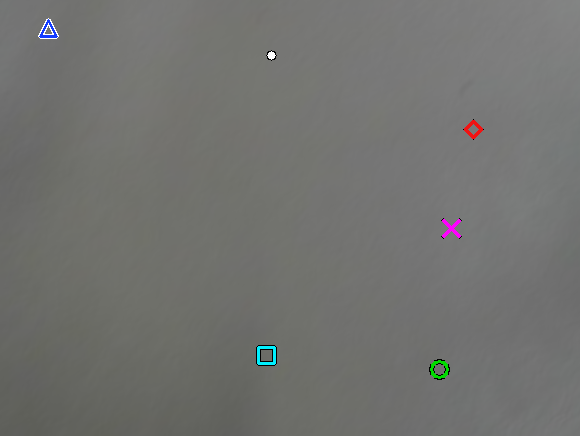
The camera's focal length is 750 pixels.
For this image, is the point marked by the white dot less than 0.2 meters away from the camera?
nope
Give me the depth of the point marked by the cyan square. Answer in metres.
around 0.247 meters
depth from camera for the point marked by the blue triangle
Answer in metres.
around 0.304 meters
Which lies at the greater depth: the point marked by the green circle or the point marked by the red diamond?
the point marked by the red diamond
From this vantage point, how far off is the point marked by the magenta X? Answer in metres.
around 0.287 meters
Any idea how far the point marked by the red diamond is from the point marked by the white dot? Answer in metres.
around 0.088 meters
